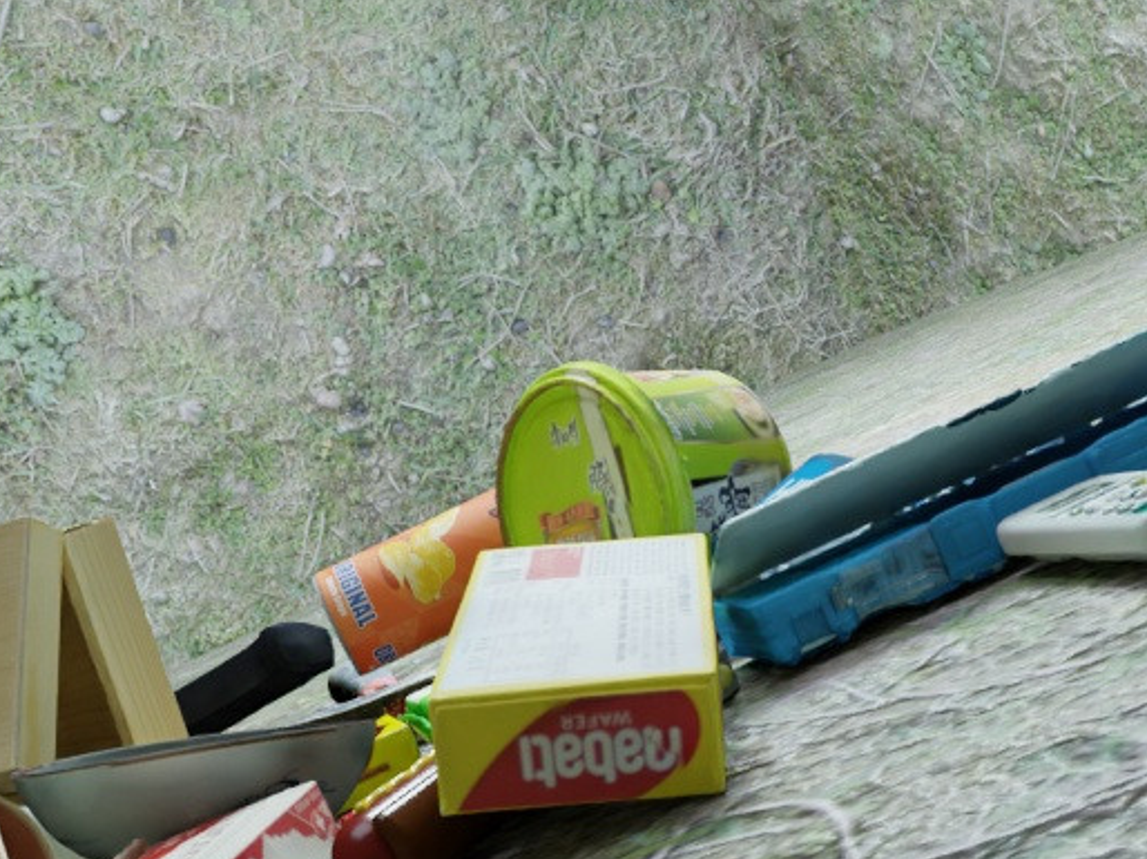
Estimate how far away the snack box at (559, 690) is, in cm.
72.2
